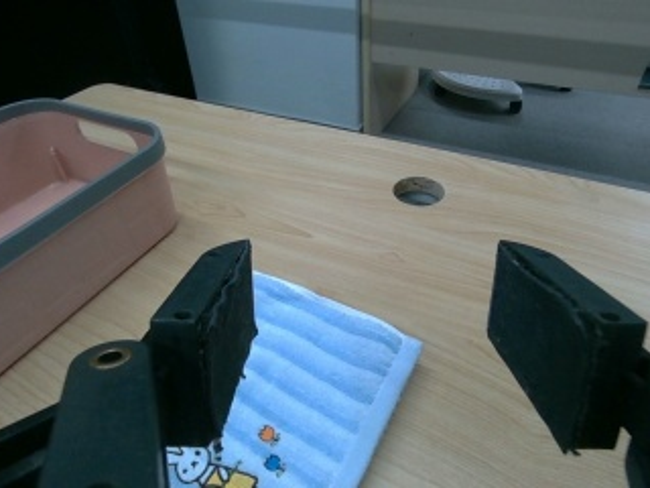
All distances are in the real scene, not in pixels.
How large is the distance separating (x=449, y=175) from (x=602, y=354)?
0.398 meters

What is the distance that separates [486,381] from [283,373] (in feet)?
0.414

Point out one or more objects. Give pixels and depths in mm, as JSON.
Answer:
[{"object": "bin", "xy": [27, 238], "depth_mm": 276}]

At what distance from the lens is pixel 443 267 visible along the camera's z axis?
0.349 meters

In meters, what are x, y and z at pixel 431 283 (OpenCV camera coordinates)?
(0.082, 0.030, 0.337)

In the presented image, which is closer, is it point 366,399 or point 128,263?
point 366,399

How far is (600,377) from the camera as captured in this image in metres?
0.067

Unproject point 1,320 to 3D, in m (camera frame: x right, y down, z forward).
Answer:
(-0.204, 0.048, 0.281)

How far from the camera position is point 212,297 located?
2.99 inches

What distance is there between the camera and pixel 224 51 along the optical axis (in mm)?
1573

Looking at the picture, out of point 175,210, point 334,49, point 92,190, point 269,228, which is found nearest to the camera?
point 92,190

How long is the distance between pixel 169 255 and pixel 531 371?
0.343m

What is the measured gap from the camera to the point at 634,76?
112.3 centimetres

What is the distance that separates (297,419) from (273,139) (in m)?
0.357

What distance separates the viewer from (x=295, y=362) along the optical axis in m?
0.275

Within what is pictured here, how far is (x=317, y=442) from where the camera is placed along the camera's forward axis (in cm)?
23.9

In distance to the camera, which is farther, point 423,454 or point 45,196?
point 45,196

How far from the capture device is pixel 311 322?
295mm
